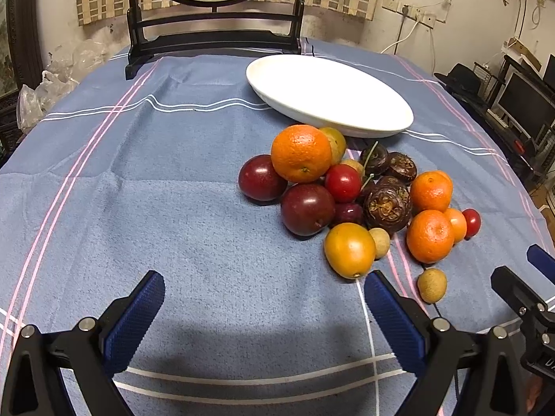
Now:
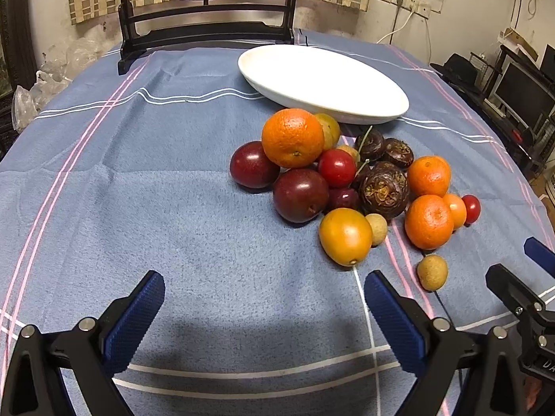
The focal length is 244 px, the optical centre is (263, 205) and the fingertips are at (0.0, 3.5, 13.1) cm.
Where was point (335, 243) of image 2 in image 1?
[340, 256]
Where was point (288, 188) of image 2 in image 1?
[296, 203]
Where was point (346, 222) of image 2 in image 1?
[350, 236]
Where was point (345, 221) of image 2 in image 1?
[350, 235]
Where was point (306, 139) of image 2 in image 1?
[315, 156]
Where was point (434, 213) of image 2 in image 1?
[435, 228]
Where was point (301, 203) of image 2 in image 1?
[308, 218]
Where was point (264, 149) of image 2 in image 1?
[273, 164]
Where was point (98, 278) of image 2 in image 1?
[106, 286]
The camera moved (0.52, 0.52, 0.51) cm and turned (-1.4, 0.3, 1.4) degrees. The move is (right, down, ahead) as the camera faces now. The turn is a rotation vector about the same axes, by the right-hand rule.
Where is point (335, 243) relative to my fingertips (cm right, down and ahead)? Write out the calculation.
Same point in image 1: (340, 256)
Lens distortion: small
Corrected for the turn = (340, 256) rotated by (1.4, -0.3, -1.4) degrees = (339, 248)
Shift in y = 248 - 243 = 5 px, too small to triangulate
Depth ≈ 14.7 cm
Right of the camera ≈ 4.5 cm
Down from the camera ≈ 2.3 cm
From the fingertips = (right, down, depth) - fingertips = (4.5, 2.3, 14.7) - (0.0, 3.5, 13.1) = (4.5, -1.2, 1.6) cm
Between the fingers? no
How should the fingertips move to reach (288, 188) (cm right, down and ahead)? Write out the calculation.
Same point in image 1: (296, 203)
Lens distortion: small
Corrected for the turn = (296, 203) rotated by (1.4, -0.3, -1.4) degrees = (295, 196)
Shift in y = 196 - 188 = 8 px, too small to triangulate
Depth ≈ 16.5 cm
Right of the camera = (x - centre x) * depth / focal length = (288 - 263) * 16.5 / 244 = 1.7 cm
Down from the camera = (y - centre y) * depth / focal length = (188 - 205) * 16.5 / 244 = -1.1 cm
From the fingertips = (right, down, depth) - fingertips = (1.7, -1.1, 16.5) - (0.0, 3.5, 13.1) = (1.7, -4.6, 3.4) cm
Between the fingers? no
